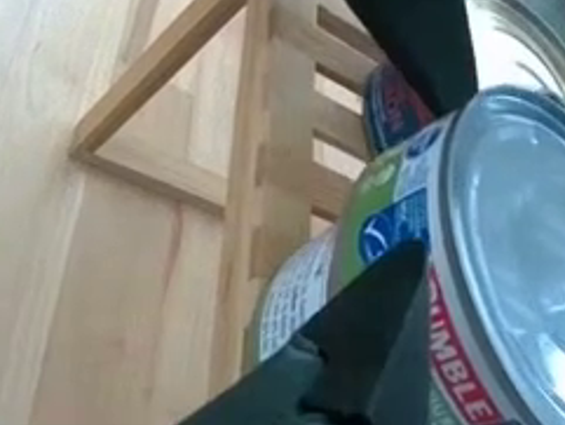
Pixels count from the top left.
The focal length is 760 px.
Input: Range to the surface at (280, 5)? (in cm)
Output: Around 24.4 centimetres.
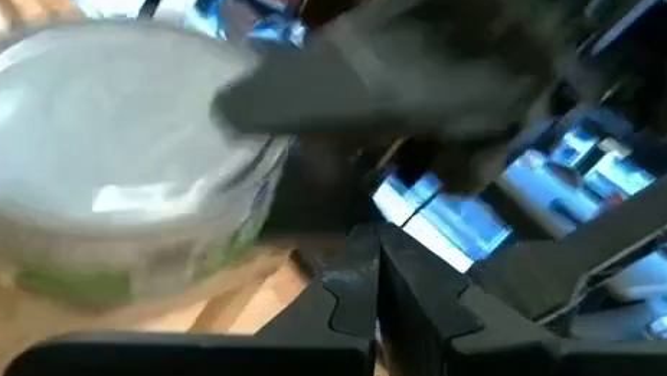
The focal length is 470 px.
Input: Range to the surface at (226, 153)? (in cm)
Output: Around 11.4 centimetres.
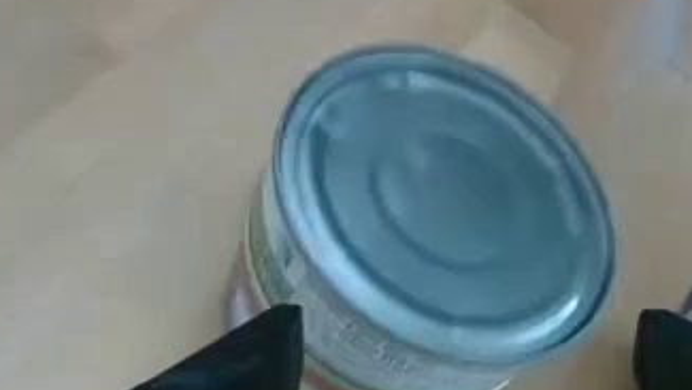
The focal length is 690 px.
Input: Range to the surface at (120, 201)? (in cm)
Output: Around 21.2 centimetres.
